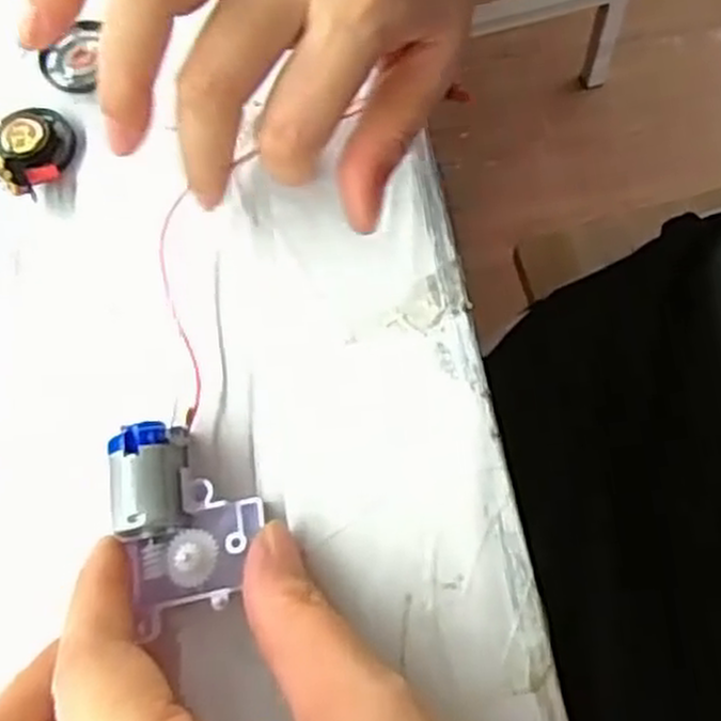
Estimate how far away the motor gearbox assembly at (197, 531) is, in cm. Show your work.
Edge pixels: (151, 420), (151, 641)
Real size: about 5.6 cm
Size in the image = 641 - 420 = 221 px
Focal length: about 830 px
Depth = focal length * real size / size in the image = 830 * 5.6 / 221 = 21.0 cm
